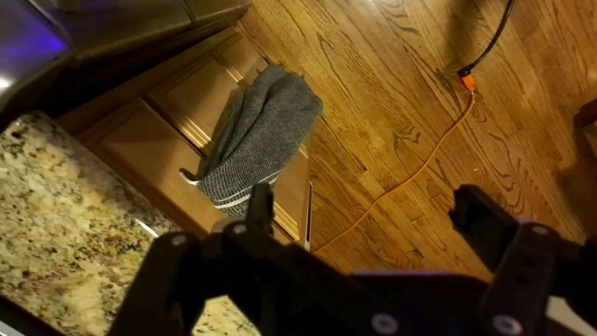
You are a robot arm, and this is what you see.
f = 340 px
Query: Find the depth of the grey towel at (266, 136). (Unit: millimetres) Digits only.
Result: 526
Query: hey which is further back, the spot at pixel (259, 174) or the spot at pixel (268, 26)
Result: spot at pixel (268, 26)
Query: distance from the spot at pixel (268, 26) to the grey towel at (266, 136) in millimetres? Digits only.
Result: 689
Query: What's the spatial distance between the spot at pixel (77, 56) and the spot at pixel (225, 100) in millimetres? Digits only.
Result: 347
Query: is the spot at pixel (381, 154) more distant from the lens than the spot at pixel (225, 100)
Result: yes
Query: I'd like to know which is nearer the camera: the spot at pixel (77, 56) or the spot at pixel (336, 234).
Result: spot at pixel (77, 56)
